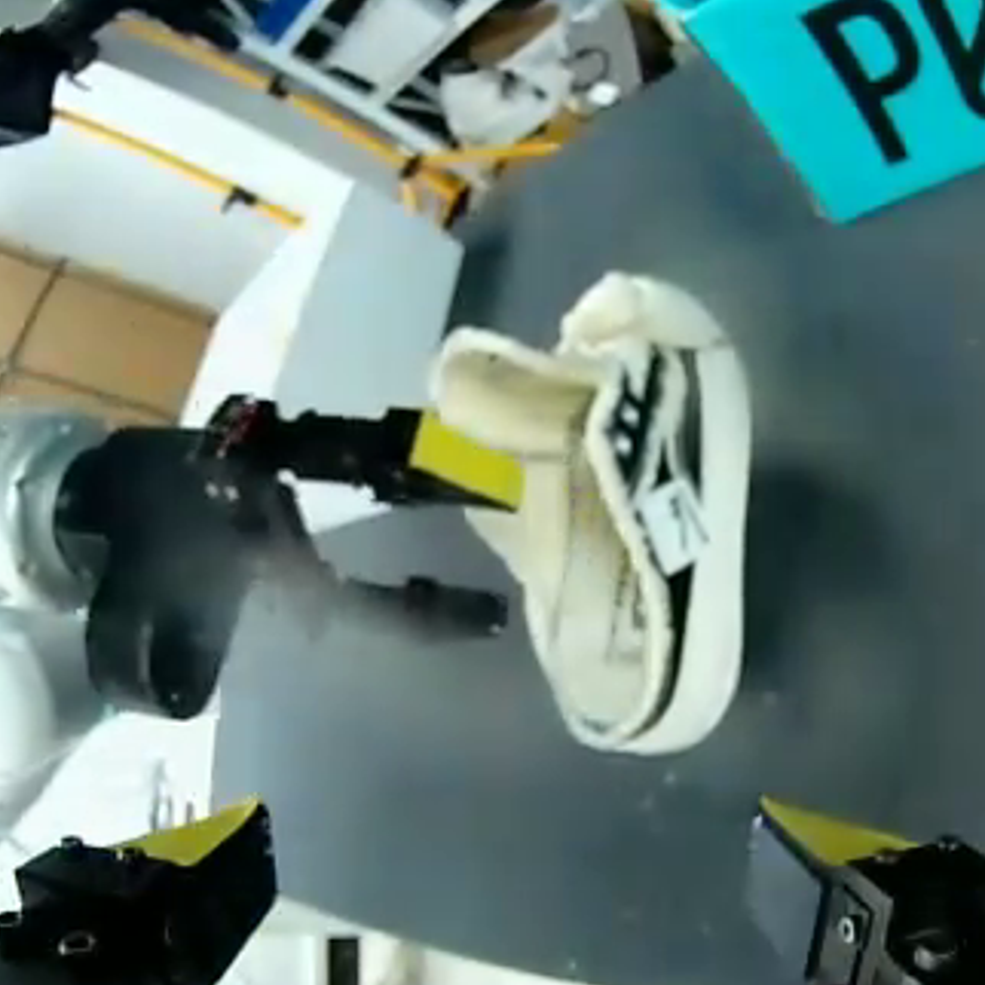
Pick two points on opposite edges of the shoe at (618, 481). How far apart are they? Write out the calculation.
Physical span ~ 16.6 cm
Opposite edges: (543, 352), (736, 682)
Span in the image = sqrt((736 - 543)**2 + (682 - 352)**2) = 382 px
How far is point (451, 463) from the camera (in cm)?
20.1
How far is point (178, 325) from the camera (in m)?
1.511
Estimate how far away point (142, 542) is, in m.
0.203
